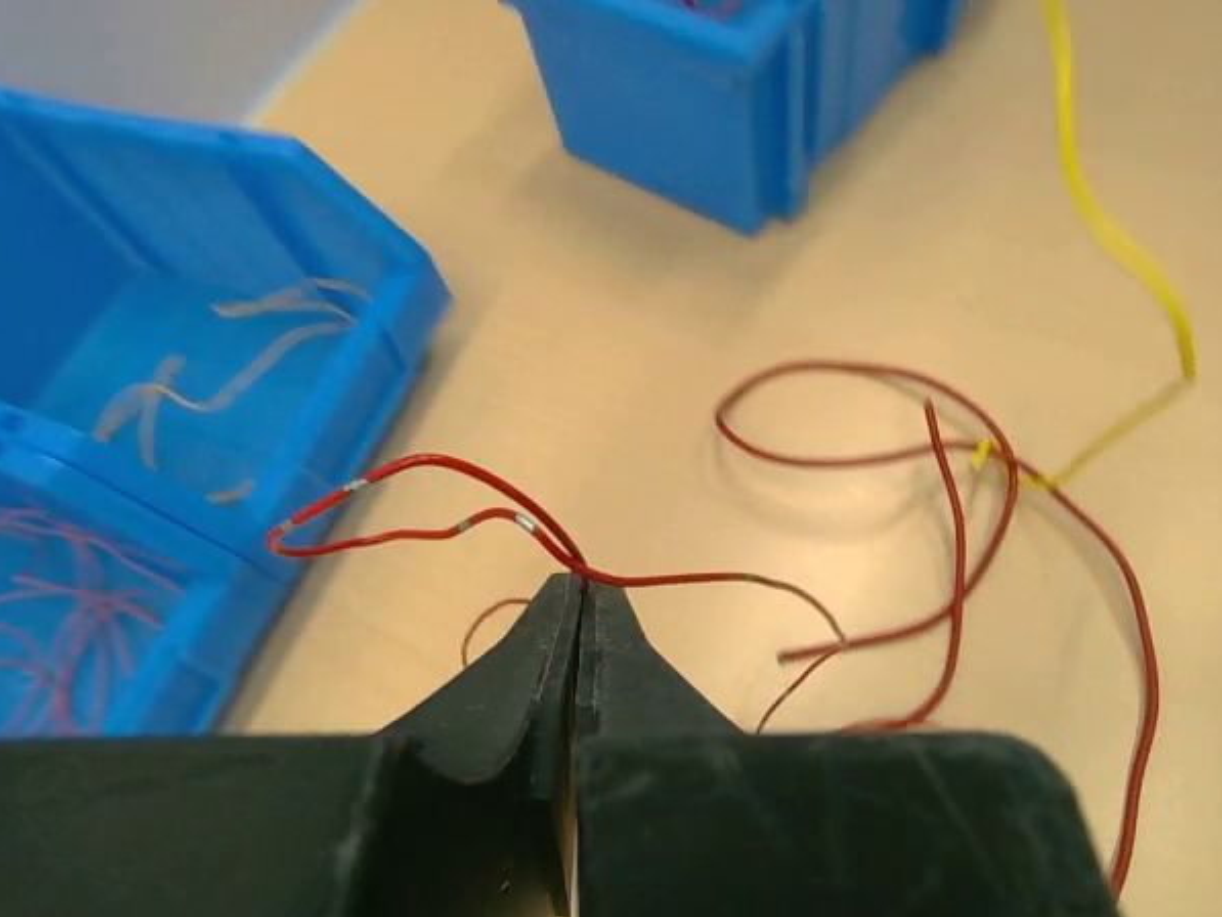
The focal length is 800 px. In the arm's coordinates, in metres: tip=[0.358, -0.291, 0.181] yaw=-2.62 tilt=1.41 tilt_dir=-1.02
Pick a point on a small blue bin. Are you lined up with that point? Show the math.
Small blue bin: pixel (705, 107)
Going straight down, the gripper lands at: (698, 767)
Error right in the image: about 0.028 m
Error up in the image: about 0.250 m
Image right, in the arm's axes = (cos(yaw), sin(yaw)) = (cos(-2.62), sin(-2.62)) = (-0.867, -0.498)
Image up, in the arm's axes = (-sin(yaw), cos(yaw)) = (0.498, -0.867)
Move = error right * image right + error up * image up = 0.028 * (-0.867, -0.498) + 0.250 * (0.498, -0.867) = (0.100, -0.231) m
New position = tip + move = (0.358, -0.291) + (0.100, -0.231) = (0.458, -0.522) m
Distance to move = sqrt(0.100^2 + (-0.231)^2) = 0.252 m
Lined up (within 0.02 m)? 0.252 >= 0.02, so no
